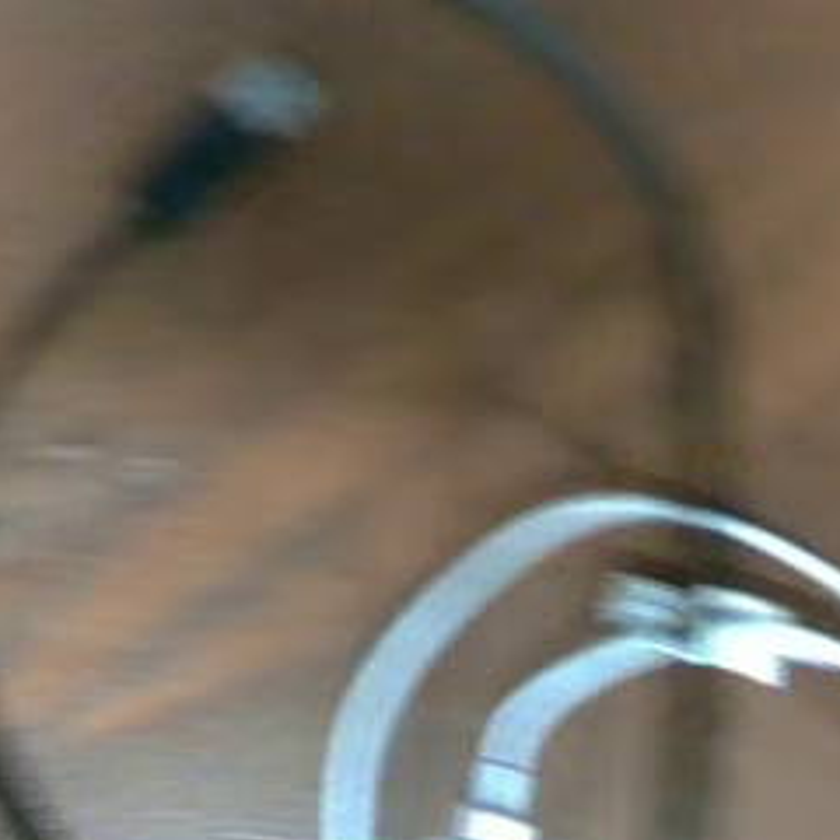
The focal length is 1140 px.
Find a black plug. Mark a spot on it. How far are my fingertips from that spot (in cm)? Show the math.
Where the fingertips would meet: pixel (305, 815), depth ≈ 9.5 cm
Black plug: pixel (260, 106), depth ≈ 22.7 cm
Ahead = object depth - fingertip depth = 22.7 - 9.5 = 13.2 cm
Right of the fingertips ≈ -0.9 cm
Down from the fingertips ≈ -9.3 cm
Straight-line distance = √(ahead² + right² + down²) = √(13.2² + (-0.9)² + (-9.3)²) = 16.2 cm
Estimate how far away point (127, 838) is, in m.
0.21
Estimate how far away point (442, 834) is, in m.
0.20
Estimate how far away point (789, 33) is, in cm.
22.0
